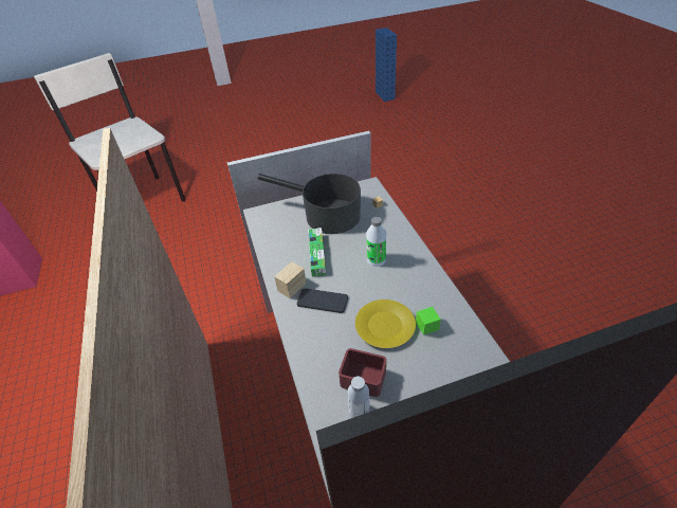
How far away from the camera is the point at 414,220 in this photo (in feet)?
8.735

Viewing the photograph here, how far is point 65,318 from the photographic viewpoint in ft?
7.453

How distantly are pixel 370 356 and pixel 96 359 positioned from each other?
61.5 centimetres

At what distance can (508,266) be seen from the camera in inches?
92.69

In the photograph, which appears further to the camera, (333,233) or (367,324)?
(333,233)

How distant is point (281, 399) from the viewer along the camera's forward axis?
6.169 feet

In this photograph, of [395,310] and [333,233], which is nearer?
[395,310]

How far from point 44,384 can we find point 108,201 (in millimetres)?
1375

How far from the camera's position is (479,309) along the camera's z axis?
85.05 inches

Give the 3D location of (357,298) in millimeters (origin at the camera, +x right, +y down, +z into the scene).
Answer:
(55, 133, 1321)

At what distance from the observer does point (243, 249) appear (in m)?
2.567

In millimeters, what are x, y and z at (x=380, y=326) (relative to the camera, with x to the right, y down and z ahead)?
(116, 201, 1239)

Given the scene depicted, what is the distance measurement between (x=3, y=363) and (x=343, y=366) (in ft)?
6.171

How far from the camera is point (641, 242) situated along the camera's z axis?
242.2cm

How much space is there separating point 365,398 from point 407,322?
307 millimetres

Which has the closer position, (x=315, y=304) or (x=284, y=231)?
(x=315, y=304)

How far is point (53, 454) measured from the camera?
5.796 feet
